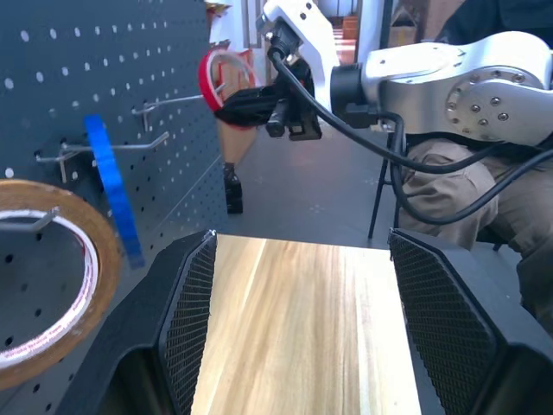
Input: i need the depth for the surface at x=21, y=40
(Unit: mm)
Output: 225 millimetres
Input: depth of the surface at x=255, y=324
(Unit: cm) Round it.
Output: 39 centimetres
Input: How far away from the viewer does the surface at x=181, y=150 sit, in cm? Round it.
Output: 50 centimetres
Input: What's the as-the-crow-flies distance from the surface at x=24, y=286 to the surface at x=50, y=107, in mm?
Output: 132 millimetres
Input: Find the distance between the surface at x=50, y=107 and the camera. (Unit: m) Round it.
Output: 0.26 metres
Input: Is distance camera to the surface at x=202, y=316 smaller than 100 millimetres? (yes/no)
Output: yes
